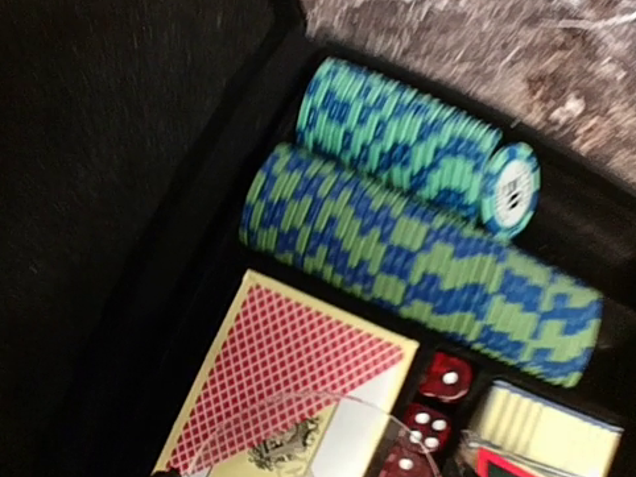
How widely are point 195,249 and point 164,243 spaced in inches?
0.43

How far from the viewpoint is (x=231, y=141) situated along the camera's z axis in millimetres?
153

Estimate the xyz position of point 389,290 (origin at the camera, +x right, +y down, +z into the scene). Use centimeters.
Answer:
(2.3, 1.7, 14.5)

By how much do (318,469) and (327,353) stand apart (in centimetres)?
4.0

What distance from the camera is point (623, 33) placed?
24.1 cm

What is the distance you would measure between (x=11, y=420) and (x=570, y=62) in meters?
0.313

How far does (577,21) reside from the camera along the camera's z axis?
9.38 inches

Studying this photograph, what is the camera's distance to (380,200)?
0.479 feet

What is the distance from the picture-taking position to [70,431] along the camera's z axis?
12.2 centimetres

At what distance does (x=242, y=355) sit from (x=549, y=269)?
0.364 feet

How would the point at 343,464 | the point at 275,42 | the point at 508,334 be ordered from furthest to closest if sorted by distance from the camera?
the point at 275,42 → the point at 508,334 → the point at 343,464

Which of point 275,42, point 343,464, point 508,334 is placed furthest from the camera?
point 275,42

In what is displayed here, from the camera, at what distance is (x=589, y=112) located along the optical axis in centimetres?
21.6

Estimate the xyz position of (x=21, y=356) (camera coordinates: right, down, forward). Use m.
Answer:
(-0.085, 0.033, 0.108)

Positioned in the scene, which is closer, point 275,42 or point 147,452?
point 147,452

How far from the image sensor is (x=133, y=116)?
12.6cm

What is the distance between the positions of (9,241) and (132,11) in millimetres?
72

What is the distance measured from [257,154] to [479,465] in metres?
0.130

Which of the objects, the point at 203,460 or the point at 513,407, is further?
the point at 513,407

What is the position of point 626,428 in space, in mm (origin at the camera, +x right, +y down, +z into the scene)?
(127, 76, 145)

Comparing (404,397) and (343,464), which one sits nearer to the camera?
(343,464)

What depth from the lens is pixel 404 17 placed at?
0.742 feet

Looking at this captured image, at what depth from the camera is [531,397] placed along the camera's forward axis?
0.147 metres
